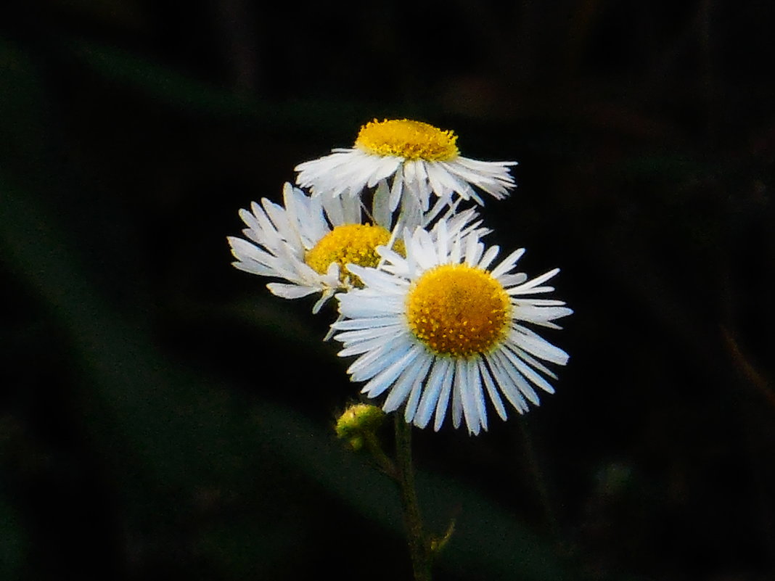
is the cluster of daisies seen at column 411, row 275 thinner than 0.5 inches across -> No
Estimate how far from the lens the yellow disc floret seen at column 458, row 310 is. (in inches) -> 3.5 inches
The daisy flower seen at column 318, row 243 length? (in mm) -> 19 millimeters
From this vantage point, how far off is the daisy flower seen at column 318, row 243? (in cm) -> 9.6 centimeters
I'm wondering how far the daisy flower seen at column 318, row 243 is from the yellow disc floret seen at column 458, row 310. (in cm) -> 1.4 centimeters
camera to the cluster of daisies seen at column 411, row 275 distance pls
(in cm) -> 8.8 centimeters
